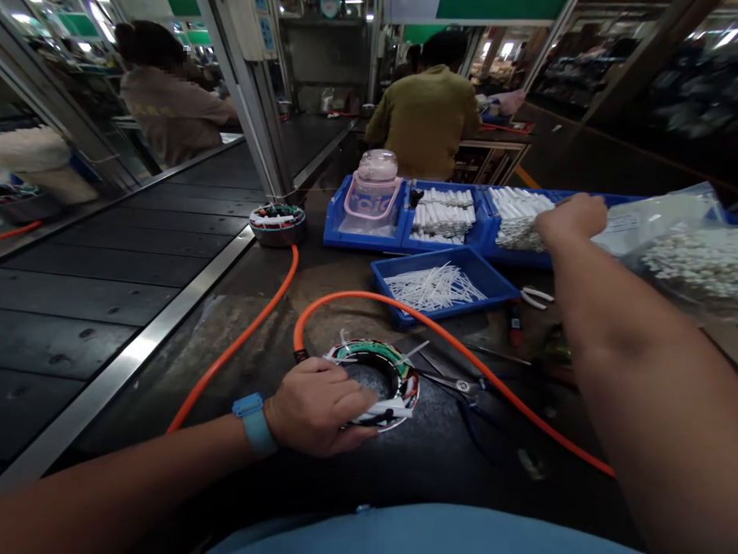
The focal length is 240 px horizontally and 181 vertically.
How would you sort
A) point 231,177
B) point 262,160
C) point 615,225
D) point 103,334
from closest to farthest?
point 103,334 → point 262,160 → point 615,225 → point 231,177

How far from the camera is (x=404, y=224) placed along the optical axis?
0.471m

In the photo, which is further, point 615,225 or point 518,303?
point 615,225

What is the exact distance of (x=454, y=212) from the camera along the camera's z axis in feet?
1.682

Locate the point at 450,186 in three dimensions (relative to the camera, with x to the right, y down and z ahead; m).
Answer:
(0.190, -0.285, 0.580)

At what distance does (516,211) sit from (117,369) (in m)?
0.714

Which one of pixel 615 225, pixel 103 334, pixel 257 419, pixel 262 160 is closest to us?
pixel 257 419

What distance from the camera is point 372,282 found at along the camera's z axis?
0.448 metres

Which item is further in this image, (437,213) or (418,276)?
(437,213)

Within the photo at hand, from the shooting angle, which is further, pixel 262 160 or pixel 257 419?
pixel 262 160

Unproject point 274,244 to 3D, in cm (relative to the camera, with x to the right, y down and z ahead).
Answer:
(-21.1, -9.5, 52.2)

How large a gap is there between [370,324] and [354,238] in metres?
0.228

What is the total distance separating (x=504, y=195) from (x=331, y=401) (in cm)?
58.9

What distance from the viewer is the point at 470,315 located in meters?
0.416

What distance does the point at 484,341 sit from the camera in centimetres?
38.1

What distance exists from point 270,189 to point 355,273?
0.311 metres

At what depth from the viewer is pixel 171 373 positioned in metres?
0.314

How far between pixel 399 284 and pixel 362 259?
0.393 feet

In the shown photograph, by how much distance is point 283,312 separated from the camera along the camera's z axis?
0.400 m

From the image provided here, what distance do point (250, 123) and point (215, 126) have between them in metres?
1.099

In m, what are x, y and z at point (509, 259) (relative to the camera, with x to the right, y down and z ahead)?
(0.270, -0.044, 0.483)

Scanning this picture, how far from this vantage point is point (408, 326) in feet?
1.283

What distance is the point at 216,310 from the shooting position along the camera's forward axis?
39.5 cm
